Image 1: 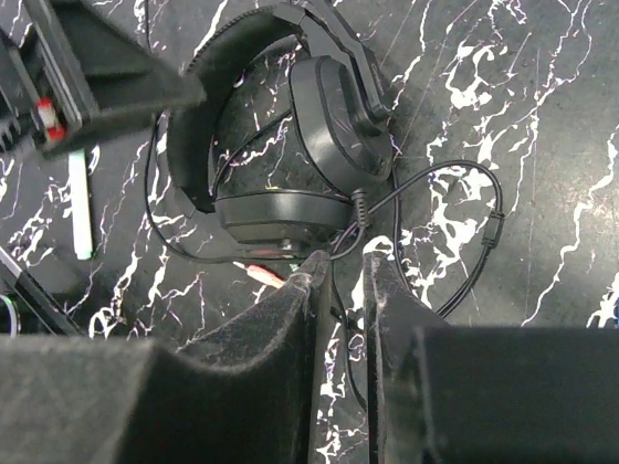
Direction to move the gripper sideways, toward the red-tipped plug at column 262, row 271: left.
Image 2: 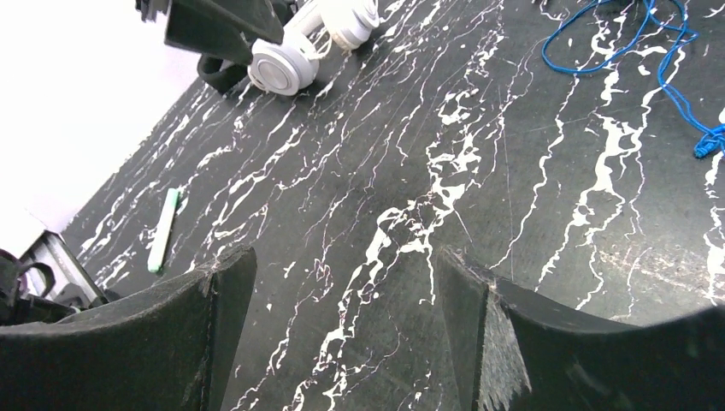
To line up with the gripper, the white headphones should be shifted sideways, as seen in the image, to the right.
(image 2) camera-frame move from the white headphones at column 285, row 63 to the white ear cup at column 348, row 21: 7 centimetres right, 5 centimetres up and 1 centimetre back
